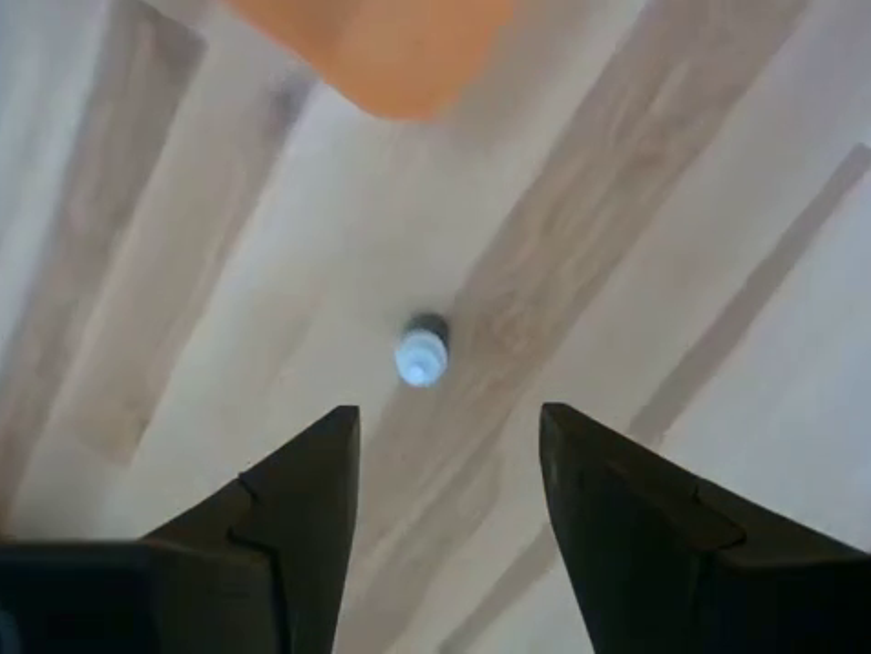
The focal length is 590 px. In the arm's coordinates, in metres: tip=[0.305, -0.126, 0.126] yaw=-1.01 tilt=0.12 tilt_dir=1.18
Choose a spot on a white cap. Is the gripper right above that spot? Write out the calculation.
White cap: pixel (422, 353)
Spot straight below the gripper: (450, 295)
Error right in the image ~ -0.009 m
Error up in the image ~ -0.013 m
Image right, in the arm's axes = (cos(yaw), sin(yaw)) = (cos(-1.01), sin(-1.01)) = (0.532, -0.847)
Image up, in the arm's axes = (-sin(yaw), cos(yaw)) = (0.847, 0.532)
Move = error right * image right + error up * image up = -0.009 * (0.532, -0.847) + (-0.013) * (0.847, 0.532) = (-0.016, 0.001) m
Goal = tip + move = (0.305, -0.126) + (-0.016, 0.001) = (0.289, -0.125) m
Length of the move = sqrt((-0.016)**2 + 0.001**2) = 0.016 m
Lined up (within 0.02 m)? 0.016 < 0.02, so yes
